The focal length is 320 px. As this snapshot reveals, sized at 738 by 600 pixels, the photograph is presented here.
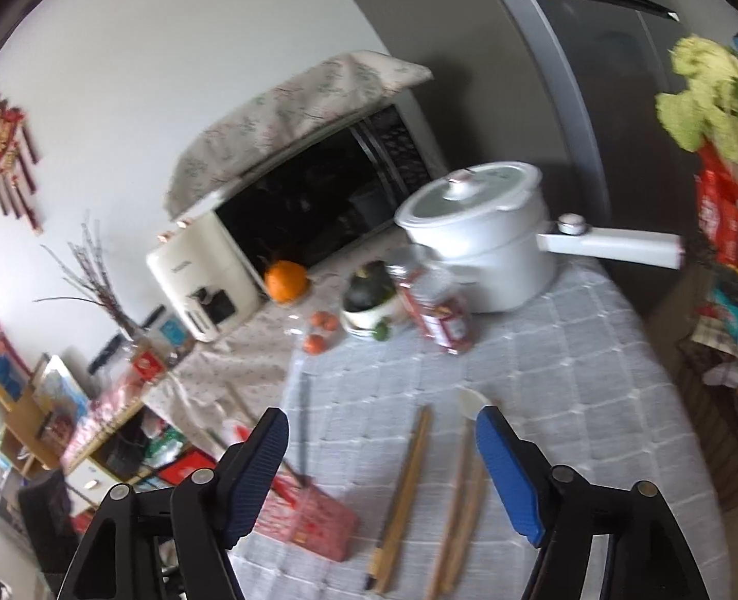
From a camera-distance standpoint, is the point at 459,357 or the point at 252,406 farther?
the point at 252,406

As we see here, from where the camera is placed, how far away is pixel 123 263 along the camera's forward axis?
0.833 metres

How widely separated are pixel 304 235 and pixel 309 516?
0.539 metres

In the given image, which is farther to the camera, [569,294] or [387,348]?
[387,348]

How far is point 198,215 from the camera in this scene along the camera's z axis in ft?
2.384

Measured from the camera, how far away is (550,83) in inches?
14.72

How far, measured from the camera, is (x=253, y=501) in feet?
0.248

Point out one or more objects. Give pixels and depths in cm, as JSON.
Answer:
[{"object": "loose pairs", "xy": [405, 492], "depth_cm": 30.5}]

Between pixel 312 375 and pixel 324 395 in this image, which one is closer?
pixel 324 395

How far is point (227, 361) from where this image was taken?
75.1 centimetres

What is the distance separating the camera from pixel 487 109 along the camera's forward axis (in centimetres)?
58.1

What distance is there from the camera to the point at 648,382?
24.1cm

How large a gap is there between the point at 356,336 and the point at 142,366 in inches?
24.90

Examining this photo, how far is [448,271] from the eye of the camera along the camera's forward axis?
0.409m

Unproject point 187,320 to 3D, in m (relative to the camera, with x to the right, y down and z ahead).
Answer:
(-0.472, 0.043, 0.724)

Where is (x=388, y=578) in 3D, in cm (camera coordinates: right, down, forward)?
(1.6, 27.5, 22.5)

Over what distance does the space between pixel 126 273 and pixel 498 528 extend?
117.9 cm

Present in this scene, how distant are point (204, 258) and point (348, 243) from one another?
1.134ft
